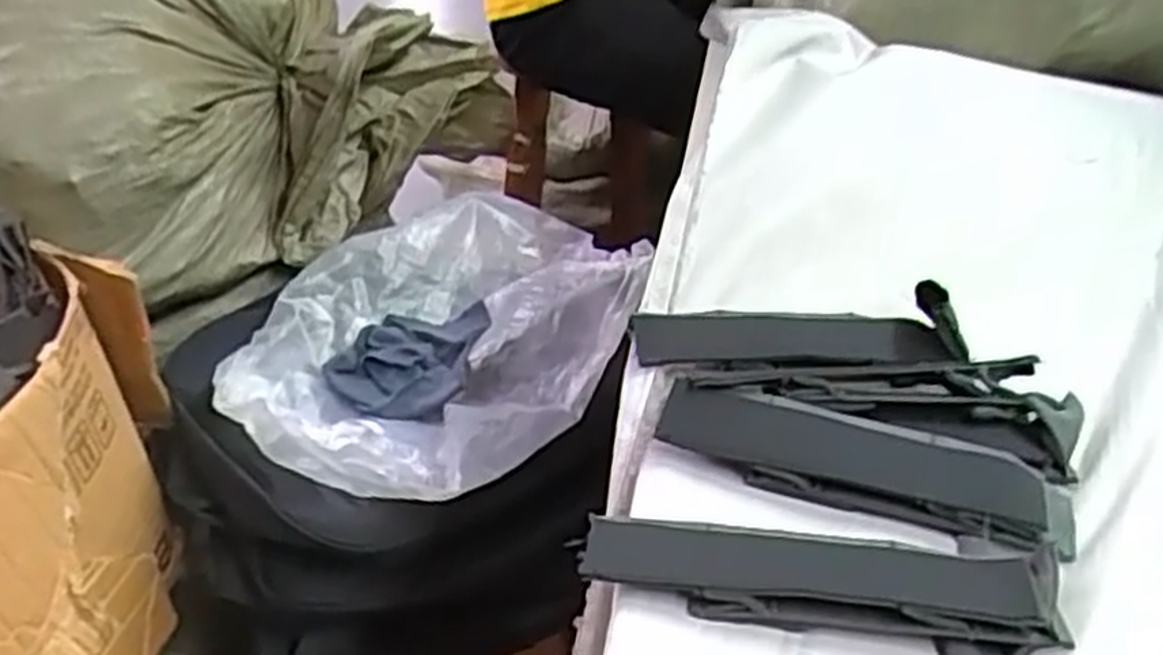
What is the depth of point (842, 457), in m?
0.490
